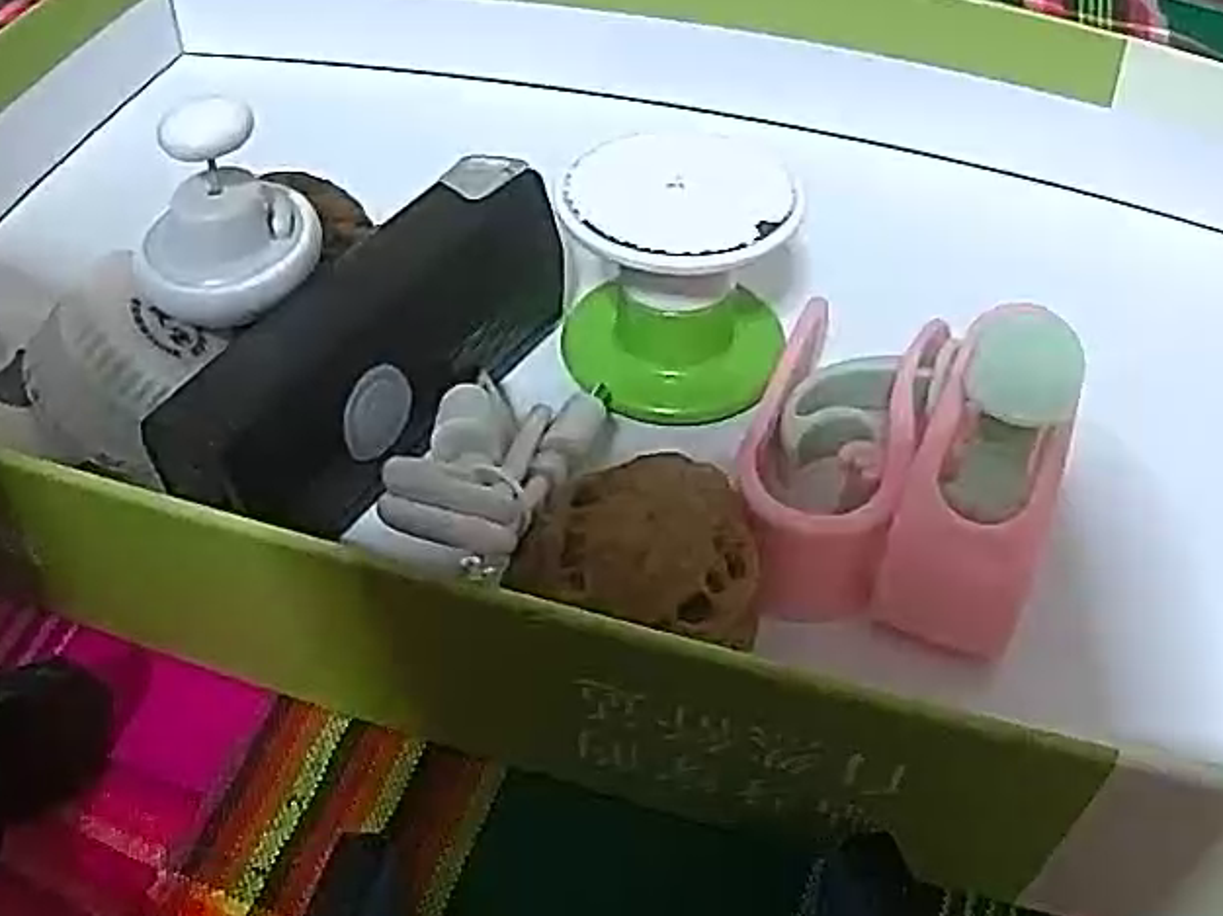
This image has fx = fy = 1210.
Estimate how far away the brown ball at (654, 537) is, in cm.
13.3
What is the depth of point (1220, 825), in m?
0.10
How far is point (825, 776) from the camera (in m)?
0.12
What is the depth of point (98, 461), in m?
0.15
